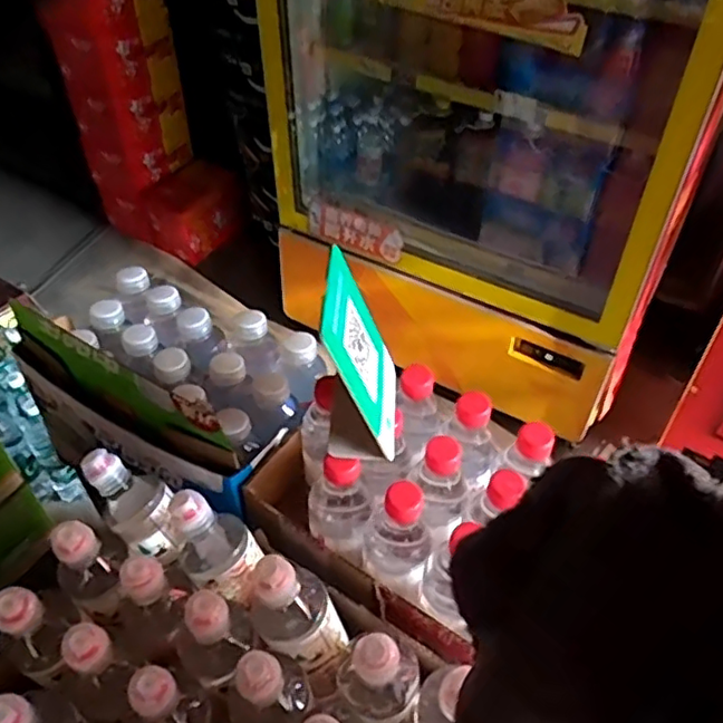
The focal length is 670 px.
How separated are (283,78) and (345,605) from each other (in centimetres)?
123.0

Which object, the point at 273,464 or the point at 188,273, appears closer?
the point at 273,464

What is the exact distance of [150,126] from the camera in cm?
221.6

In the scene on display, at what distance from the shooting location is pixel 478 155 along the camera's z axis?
1510 millimetres

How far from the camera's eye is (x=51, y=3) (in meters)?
1.95

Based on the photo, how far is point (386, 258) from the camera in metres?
1.67

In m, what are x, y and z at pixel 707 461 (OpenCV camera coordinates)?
(0.731, 0.211, 1.423)

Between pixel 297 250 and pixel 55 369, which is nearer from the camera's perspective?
pixel 55 369

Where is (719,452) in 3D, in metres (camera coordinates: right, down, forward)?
(0.731, 0.186, 1.378)

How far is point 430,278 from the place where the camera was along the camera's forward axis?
164.2cm

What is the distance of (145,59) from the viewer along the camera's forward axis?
2105mm

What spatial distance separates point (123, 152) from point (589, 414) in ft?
5.38

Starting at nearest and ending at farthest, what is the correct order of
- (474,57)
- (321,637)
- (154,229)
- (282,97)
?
(321,637) → (474,57) → (282,97) → (154,229)

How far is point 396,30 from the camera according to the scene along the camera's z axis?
59.58 inches

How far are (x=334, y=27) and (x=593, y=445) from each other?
48.73 inches

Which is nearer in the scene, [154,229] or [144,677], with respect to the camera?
[144,677]

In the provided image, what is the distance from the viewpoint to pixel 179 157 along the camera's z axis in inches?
93.81

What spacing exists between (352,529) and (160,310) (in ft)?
1.37

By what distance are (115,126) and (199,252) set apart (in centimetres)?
48.9

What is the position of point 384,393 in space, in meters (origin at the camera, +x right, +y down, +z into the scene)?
(0.020, 0.028, 0.603)

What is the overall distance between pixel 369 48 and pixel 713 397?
1.09 meters

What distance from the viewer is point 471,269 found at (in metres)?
1.58

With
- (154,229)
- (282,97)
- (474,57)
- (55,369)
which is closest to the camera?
(55,369)
